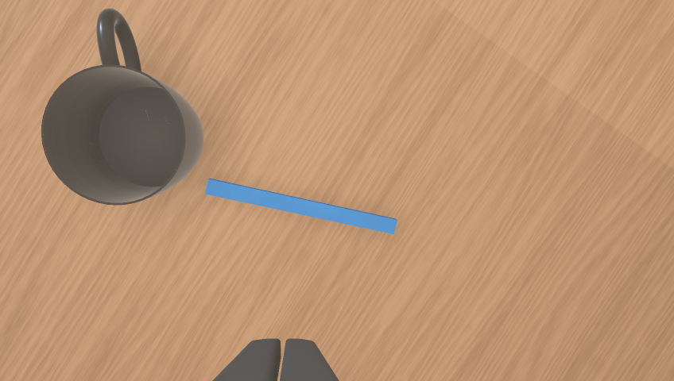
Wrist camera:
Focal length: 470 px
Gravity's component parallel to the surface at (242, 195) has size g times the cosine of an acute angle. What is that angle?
90°

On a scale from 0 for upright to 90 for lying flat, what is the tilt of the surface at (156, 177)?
90°

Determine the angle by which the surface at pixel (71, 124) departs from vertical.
2°

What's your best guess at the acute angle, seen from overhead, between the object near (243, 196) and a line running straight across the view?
13°

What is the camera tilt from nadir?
7°

